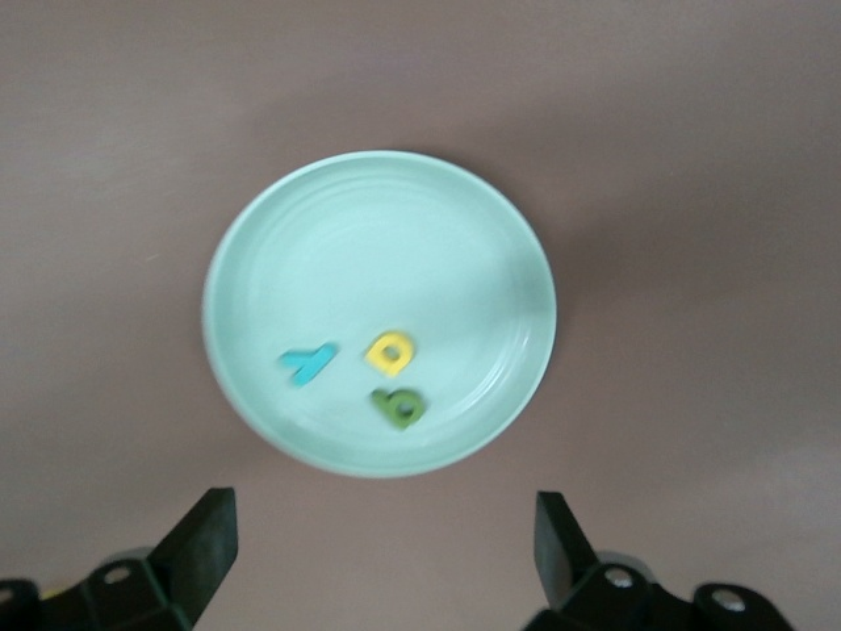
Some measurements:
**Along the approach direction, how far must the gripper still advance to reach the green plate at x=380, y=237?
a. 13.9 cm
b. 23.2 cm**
a

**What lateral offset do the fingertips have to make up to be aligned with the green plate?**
1.3 cm to the left

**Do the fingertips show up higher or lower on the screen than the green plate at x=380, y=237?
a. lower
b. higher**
a

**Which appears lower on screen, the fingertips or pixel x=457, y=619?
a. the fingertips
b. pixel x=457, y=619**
b

